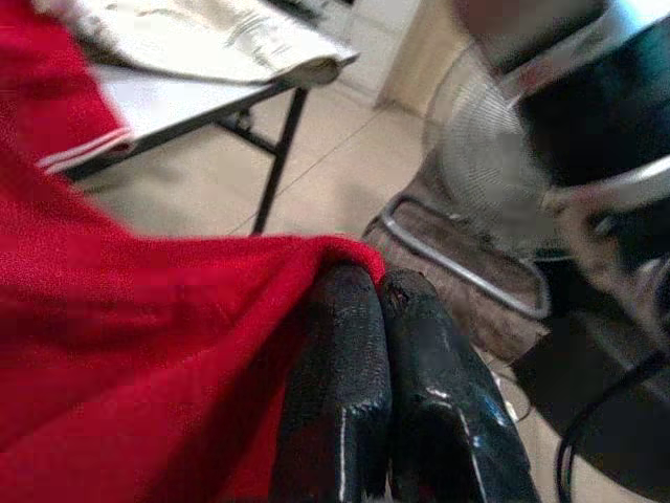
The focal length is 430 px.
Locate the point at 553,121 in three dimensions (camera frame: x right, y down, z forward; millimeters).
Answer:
(88, -51, 169)

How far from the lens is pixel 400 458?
60 mm

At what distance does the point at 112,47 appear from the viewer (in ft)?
1.239

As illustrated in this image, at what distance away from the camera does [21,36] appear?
28.0 centimetres

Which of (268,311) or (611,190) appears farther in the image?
(611,190)

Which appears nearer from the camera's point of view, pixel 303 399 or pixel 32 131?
pixel 303 399

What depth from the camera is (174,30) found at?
0.461 meters

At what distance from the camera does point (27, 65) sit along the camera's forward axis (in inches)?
10.61

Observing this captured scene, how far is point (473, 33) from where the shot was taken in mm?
159

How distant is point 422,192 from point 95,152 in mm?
727

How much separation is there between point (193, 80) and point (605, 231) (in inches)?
14.99

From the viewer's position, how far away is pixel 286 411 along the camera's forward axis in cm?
6.2

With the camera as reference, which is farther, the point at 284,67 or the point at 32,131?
the point at 284,67

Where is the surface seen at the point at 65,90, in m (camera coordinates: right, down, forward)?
(-0.175, -0.105, 0.281)

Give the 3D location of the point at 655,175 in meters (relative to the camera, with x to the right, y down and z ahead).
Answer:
(0.118, -0.027, 0.153)

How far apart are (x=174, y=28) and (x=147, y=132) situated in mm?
209

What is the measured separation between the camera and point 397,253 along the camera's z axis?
784mm

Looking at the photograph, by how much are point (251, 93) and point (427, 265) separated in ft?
1.469

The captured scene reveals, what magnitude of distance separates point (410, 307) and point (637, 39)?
14.2 cm

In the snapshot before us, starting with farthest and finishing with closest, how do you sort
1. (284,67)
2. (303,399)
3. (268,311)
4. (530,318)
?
(530,318), (284,67), (268,311), (303,399)

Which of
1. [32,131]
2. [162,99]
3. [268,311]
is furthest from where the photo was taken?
[162,99]

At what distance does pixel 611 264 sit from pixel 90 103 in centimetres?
32.1

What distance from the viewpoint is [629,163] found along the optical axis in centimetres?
15.9
